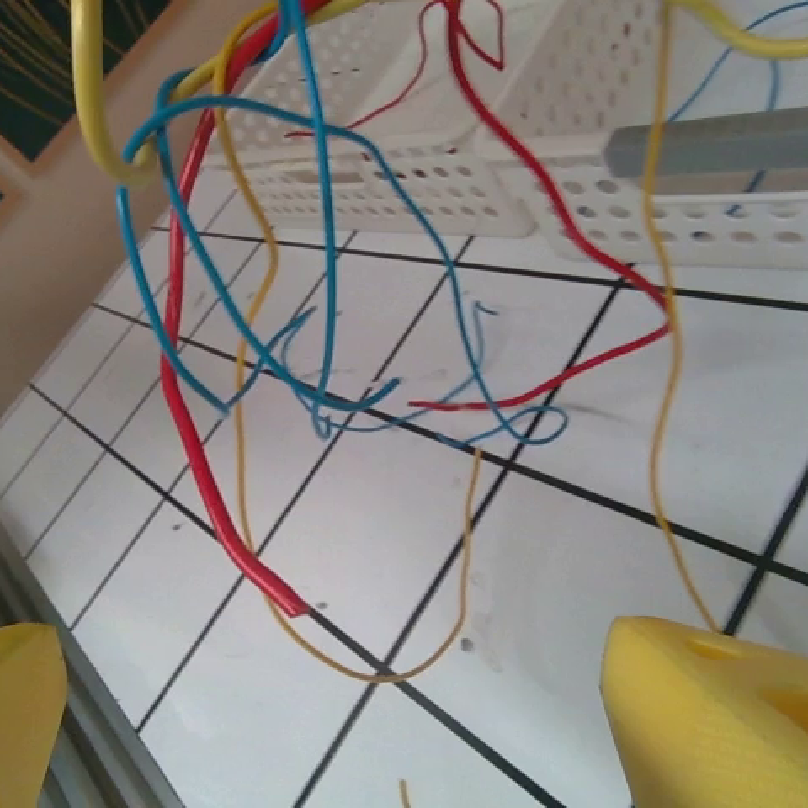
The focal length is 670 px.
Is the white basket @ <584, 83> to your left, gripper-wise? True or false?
False.

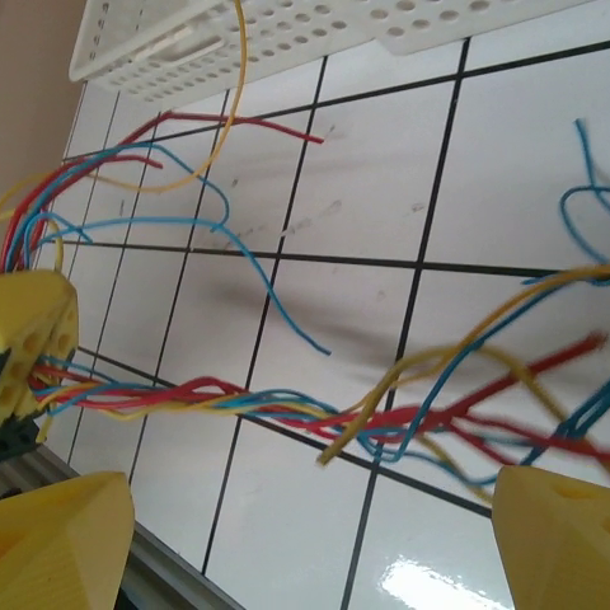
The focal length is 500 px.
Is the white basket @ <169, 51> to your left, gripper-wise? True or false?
True.

